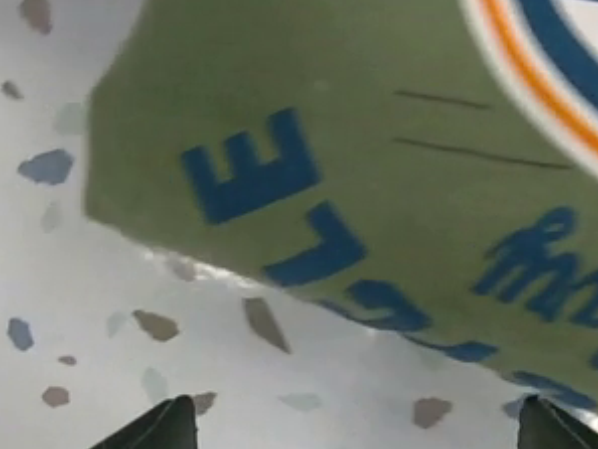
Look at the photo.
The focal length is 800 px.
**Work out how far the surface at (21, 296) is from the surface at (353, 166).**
roughly 11.9 centimetres

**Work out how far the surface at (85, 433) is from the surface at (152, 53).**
roughly 12.0 centimetres

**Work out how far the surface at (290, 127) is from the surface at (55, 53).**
roughly 8.8 centimetres

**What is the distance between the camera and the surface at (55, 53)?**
roughly 21.8 centimetres

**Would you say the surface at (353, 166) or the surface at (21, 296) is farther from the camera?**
the surface at (21, 296)

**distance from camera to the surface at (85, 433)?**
roughly 23.2 centimetres

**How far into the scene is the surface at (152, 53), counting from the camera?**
roughly 16.8 centimetres

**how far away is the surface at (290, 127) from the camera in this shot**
roughly 16.1 centimetres

